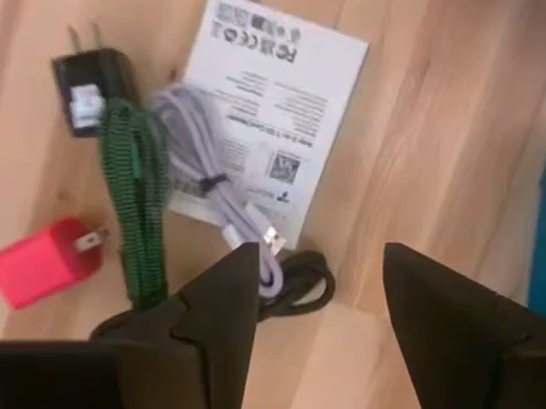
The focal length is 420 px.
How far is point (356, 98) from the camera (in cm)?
23.1
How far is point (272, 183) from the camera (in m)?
0.220
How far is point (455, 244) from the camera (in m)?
0.240
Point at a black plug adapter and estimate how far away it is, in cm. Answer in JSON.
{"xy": [92, 72], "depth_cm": 20.0}
